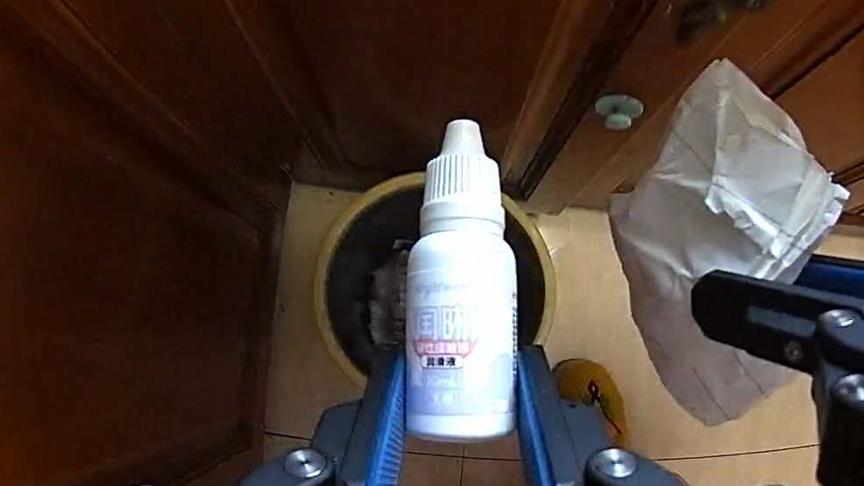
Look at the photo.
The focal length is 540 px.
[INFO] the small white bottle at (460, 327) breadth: 2.4 cm
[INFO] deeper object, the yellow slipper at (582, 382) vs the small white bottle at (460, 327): the yellow slipper
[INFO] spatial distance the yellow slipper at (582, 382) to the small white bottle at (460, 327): 64.5 cm
